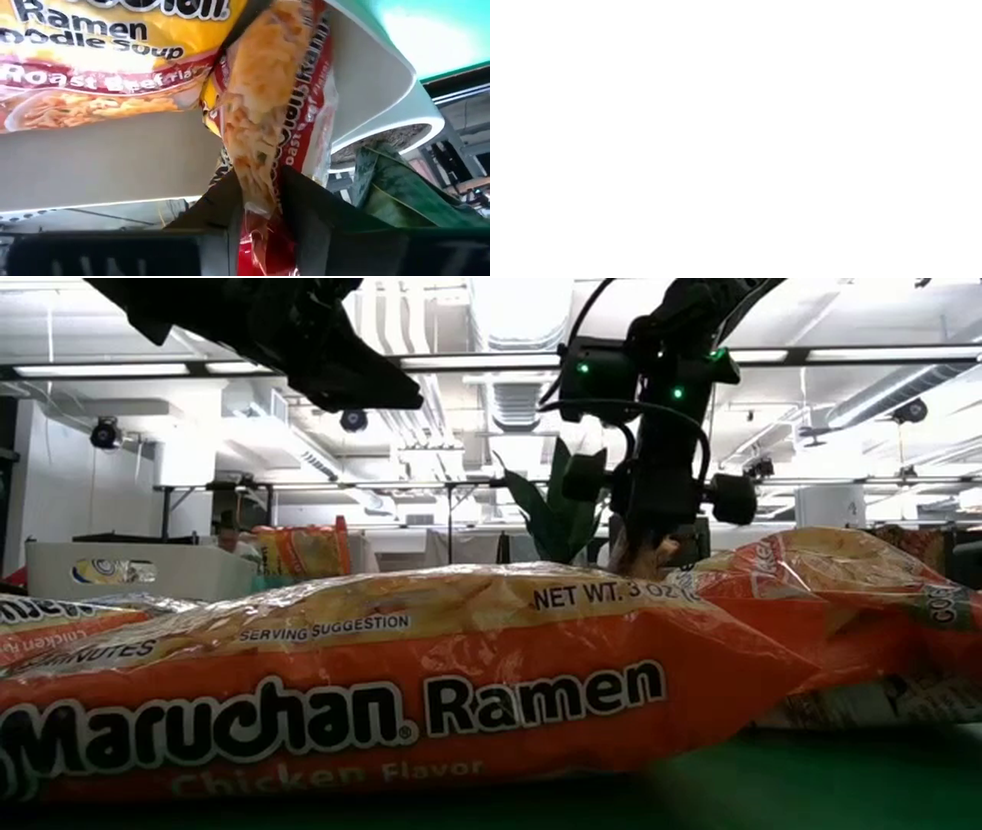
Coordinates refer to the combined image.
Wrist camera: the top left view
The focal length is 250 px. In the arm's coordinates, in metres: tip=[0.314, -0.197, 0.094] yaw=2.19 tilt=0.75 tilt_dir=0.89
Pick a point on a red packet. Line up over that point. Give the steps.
Red packet: at (268, 115)
Spot straight below the gripper: (235, 72)
Offset right in the picture ≈ 0.002 m
Offset up in the picture ≈ 0.024 m (measured parallel to the ground, though from here the point appears below the landing spot)
Picture right, in the arm's axes = (cos(yaw), sin(yaw)) = (cos(2.19), sin(2.19)) = (-0.580, 0.814)
Picture up, in the arm's axes = (-sin(yaw), cos(yaw)) = (-0.814, -0.580)
Move = offset right * picture right + offset up * picture up = 0.002 * (-0.580, 0.814) + 0.024 * (-0.814, -0.580) = (-0.021, -0.012) m
Target = tip + move = (0.314, -0.197) + (-0.021, -0.012) = (0.293, -0.209) m
Distance to move = sqrt((-0.021)^2 + (-0.012)^2) = 0.024 m
Lined up before the move (within 0.02 m)? 0.024 >= 0.02, so no
